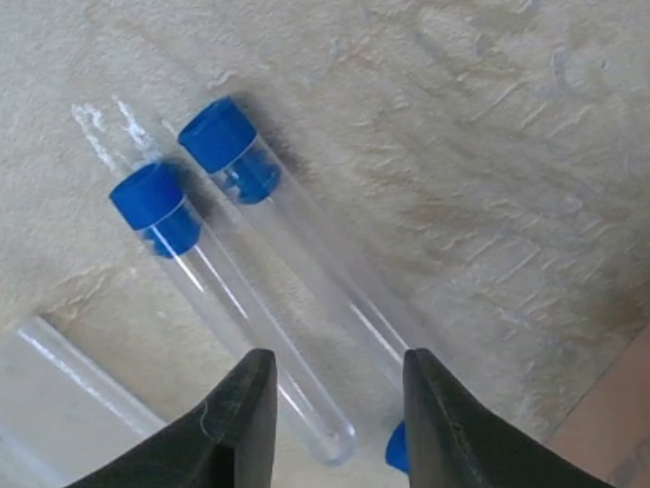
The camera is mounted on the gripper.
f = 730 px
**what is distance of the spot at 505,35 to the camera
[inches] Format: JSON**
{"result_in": 5.3}

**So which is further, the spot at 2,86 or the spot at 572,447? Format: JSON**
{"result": "spot at 572,447"}

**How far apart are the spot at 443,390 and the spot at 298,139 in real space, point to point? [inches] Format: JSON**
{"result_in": 2.4}

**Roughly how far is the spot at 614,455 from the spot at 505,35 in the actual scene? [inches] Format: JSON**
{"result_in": 3.6}

